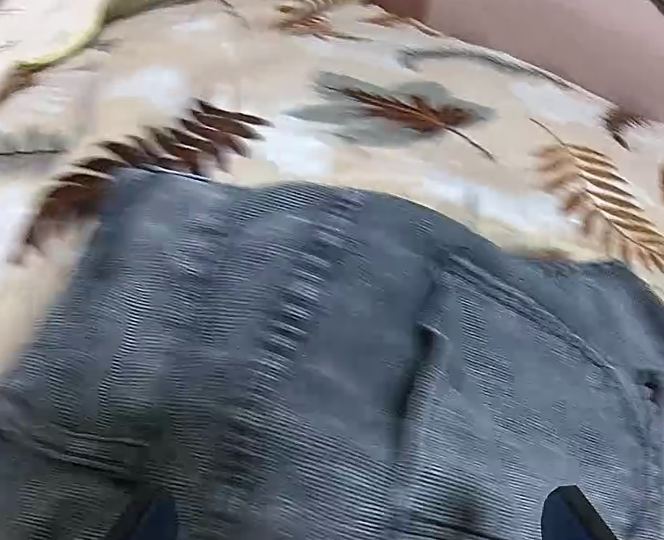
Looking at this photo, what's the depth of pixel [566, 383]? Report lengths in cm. 18.3 cm
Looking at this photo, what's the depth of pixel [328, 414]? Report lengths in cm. 14.4 cm
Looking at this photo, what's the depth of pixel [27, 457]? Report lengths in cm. 12.4 cm
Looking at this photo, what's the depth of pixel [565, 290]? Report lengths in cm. 22.8 cm
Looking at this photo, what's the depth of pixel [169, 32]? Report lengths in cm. 30.4 cm
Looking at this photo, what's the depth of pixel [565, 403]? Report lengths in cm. 17.7 cm
